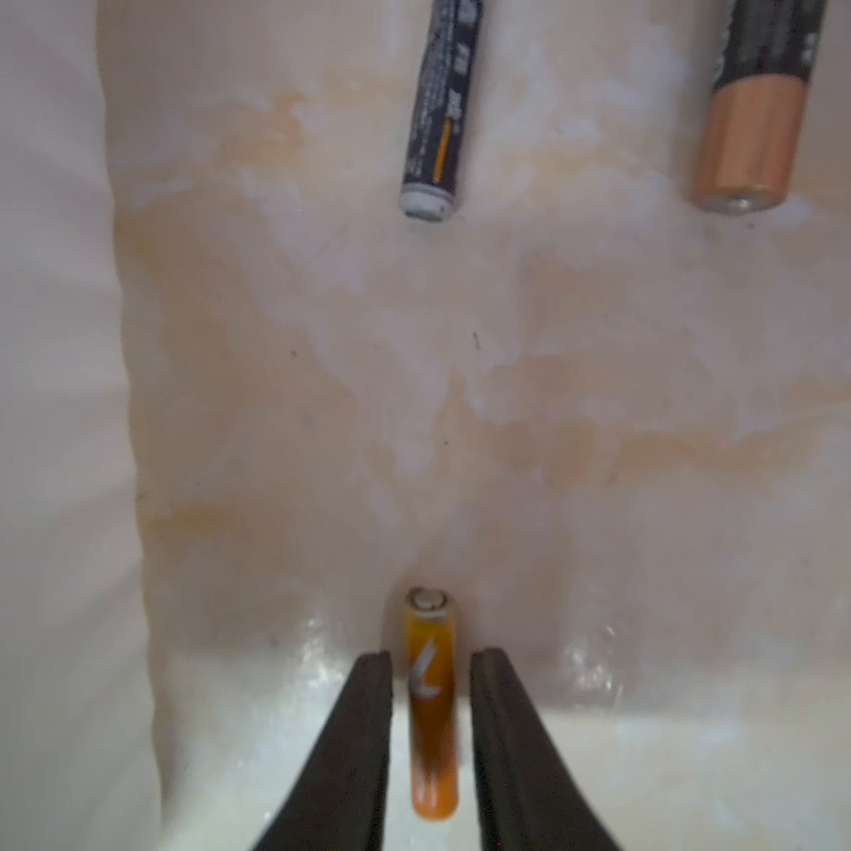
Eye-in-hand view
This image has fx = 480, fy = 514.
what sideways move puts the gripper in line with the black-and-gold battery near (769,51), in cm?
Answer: The left/right displacement of the black-and-gold battery near (769,51) relative to the tool tip is 5.4 centimeters right.
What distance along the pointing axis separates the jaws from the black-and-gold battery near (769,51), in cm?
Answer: The forward distance from the fingertips along the gripper's axis to the black-and-gold battery near (769,51) is 3.0 centimeters.
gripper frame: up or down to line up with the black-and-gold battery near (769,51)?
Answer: In the tool frame, pointing straight at the black-and-gold battery near (769,51) requires the gripper to move up.
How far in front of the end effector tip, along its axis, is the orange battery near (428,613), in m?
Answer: Only counting the approach direction, the orange battery near (428,613) is forward of the fingertip plane by 0.006 meters.
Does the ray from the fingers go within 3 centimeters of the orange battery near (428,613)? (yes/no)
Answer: yes
